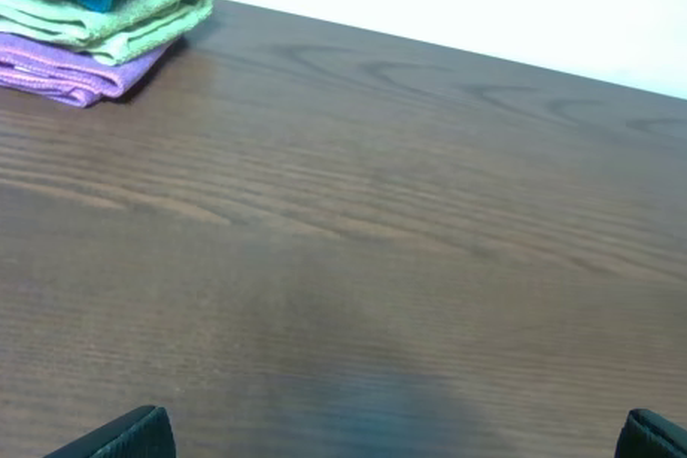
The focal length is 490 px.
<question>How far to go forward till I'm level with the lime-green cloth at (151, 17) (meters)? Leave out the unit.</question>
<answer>0.362</answer>
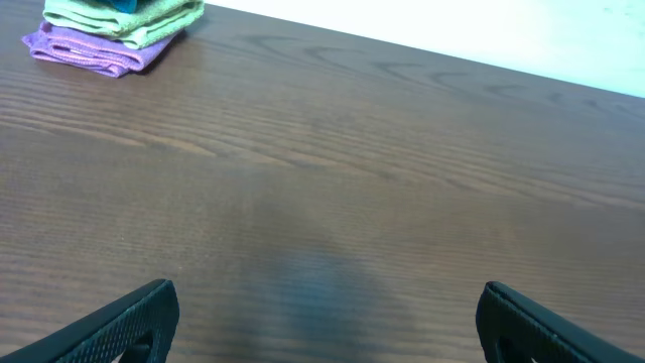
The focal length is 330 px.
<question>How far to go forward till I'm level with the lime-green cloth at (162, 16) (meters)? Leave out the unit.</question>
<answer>0.362</answer>
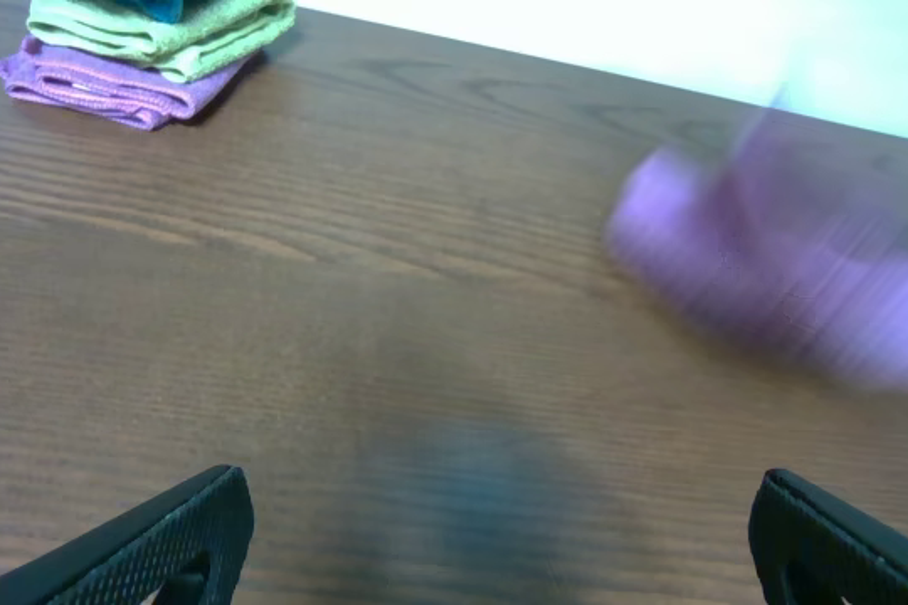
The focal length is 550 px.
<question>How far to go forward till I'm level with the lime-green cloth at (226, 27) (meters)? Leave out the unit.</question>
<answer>0.361</answer>
